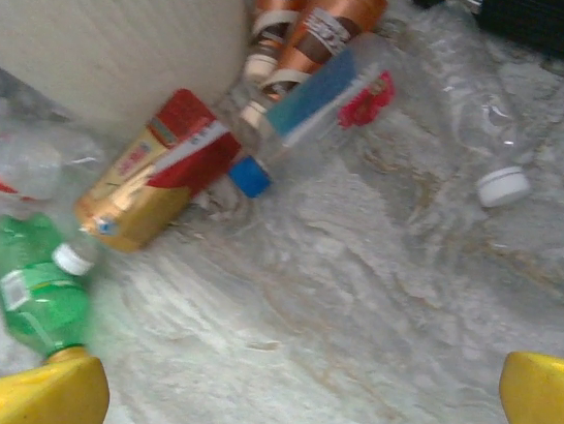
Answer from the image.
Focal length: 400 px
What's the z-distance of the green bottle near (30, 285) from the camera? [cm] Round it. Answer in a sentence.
Relative to the camera, the green bottle near (30, 285) sits at a depth of 33 cm.
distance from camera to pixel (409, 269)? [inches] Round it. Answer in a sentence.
The distance from the camera to pixel (409, 269) is 12 in.
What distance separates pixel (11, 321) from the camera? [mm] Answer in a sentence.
The distance between the lens and pixel (11, 321) is 321 mm.
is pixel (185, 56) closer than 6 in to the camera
no
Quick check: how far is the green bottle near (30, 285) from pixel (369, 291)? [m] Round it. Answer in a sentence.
Taking depth into account, the green bottle near (30, 285) and pixel (369, 291) are 0.27 m apart.
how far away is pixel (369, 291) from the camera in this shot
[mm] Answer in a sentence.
From the viewpoint of this photo, pixel (369, 291) is 298 mm away.
